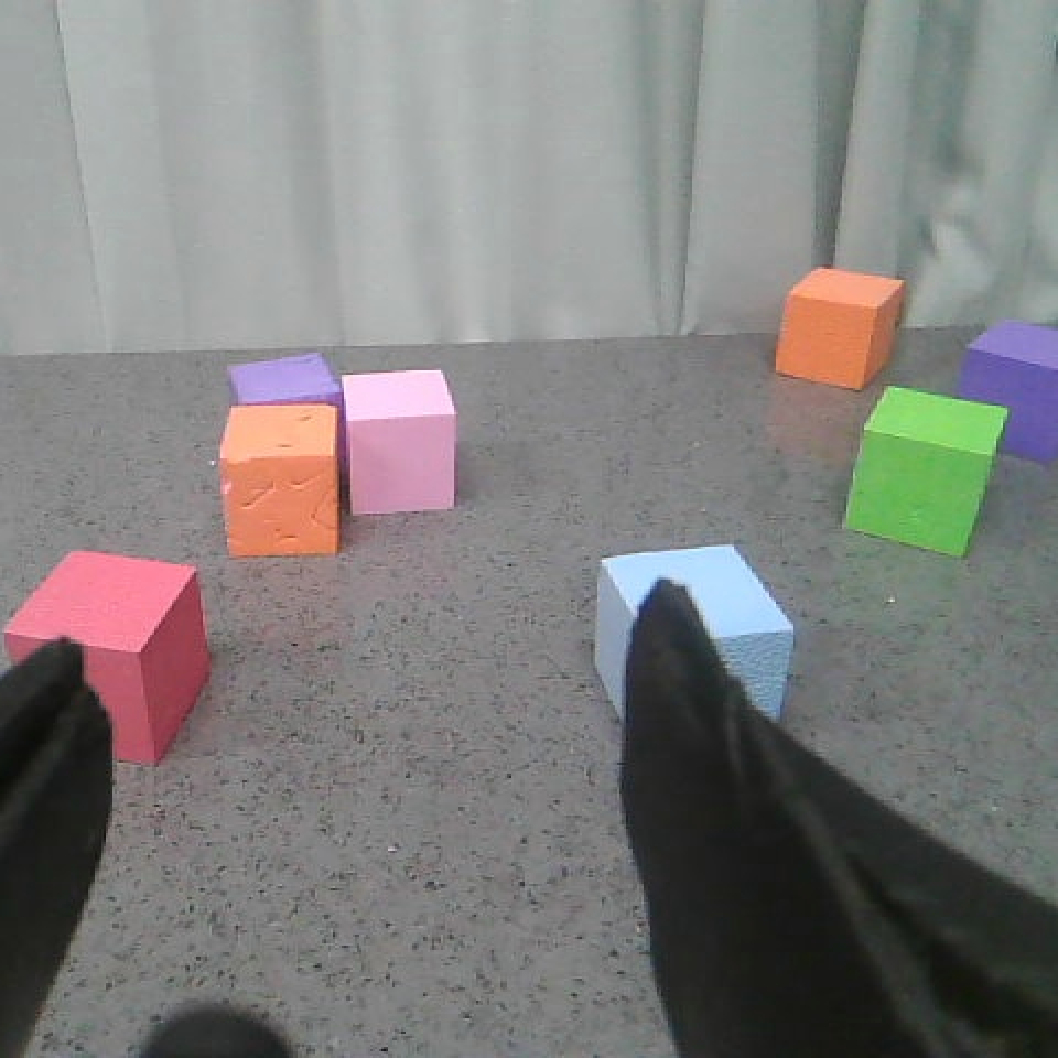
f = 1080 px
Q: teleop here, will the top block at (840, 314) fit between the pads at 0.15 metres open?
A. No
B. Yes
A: B
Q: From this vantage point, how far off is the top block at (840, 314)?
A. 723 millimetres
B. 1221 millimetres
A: A
